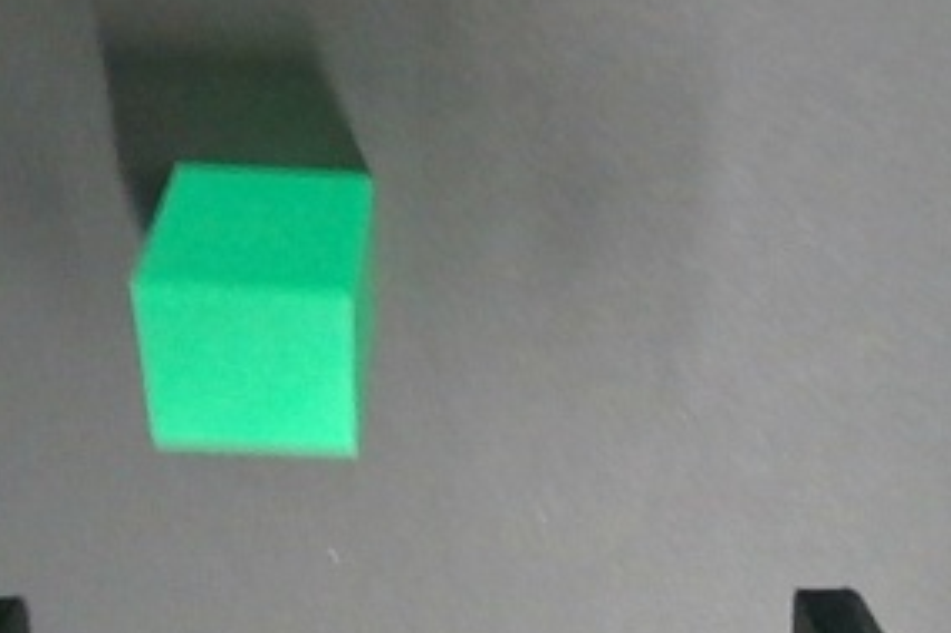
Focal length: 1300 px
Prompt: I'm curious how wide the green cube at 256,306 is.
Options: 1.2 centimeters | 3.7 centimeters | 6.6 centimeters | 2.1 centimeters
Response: 3.7 centimeters

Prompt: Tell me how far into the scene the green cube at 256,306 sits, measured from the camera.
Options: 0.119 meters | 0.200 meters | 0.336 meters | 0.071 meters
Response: 0.200 meters

